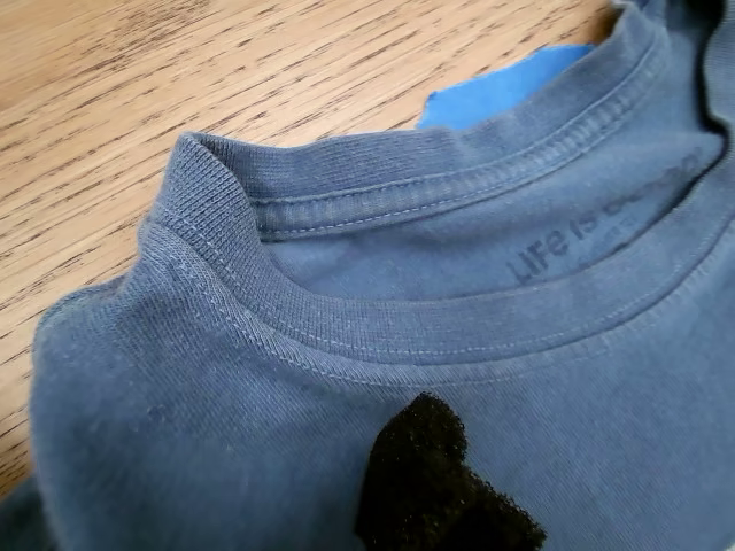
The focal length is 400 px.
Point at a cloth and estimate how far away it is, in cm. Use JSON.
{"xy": [461, 106], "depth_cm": 11.4}
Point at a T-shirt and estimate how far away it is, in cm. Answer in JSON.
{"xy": [526, 266], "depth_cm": 10.3}
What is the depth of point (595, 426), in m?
0.09
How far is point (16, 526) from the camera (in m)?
0.07
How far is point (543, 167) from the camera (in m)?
0.11
